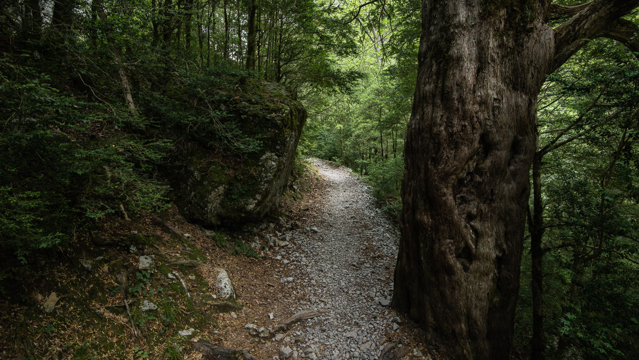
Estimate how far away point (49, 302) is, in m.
2.81
